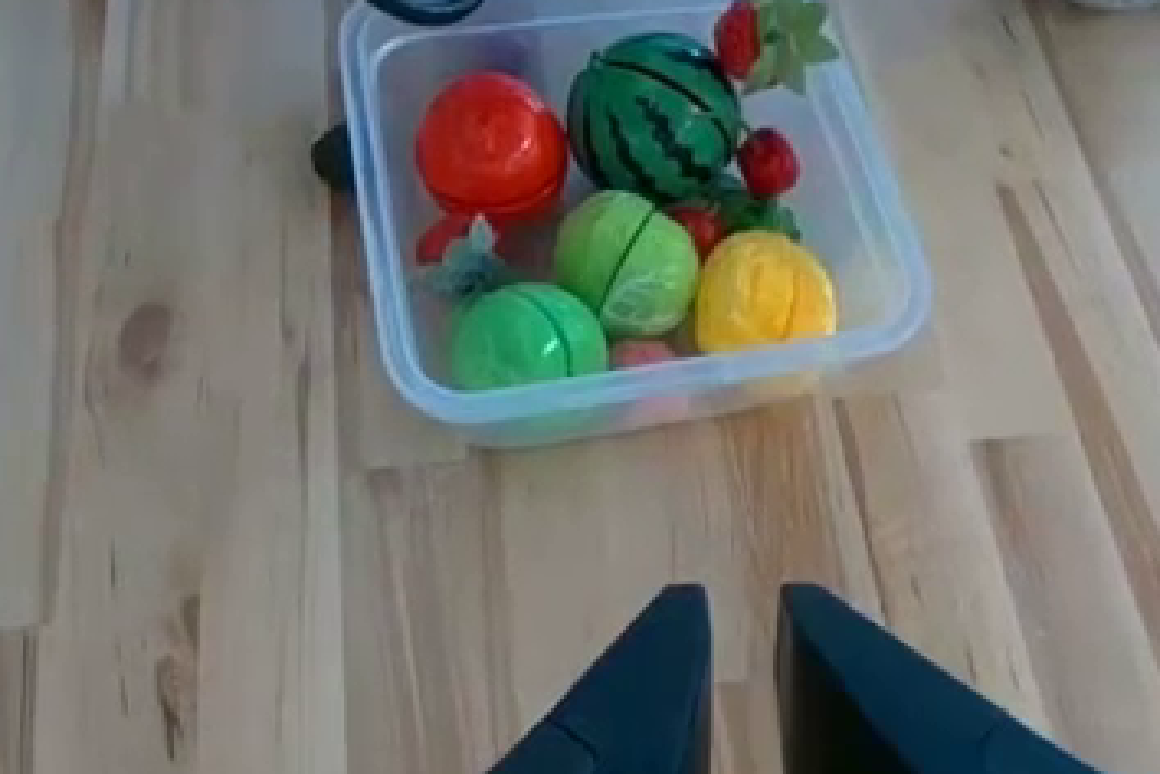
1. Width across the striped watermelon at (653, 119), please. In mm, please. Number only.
63
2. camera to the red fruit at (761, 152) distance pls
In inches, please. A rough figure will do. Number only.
16
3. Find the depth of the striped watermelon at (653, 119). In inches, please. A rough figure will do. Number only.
15
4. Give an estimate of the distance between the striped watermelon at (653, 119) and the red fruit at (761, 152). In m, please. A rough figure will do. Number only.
0.05
